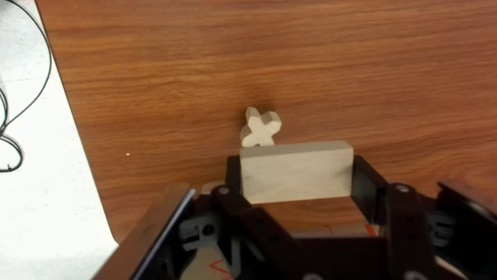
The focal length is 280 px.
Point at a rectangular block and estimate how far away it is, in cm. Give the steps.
Location: (297, 173)
Endpoints: (295, 144), (299, 200)
Apparent size = √((299 - 295)² + (200 - 144)²) = 56 px
True size ≈ 2.9 cm
Distance from the camera = focal length × true size / apparent size = 280 × 2.9 / 56 = 14.5 cm
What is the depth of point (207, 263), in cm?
25.7
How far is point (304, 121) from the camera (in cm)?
22.6
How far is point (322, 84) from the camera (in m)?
0.21
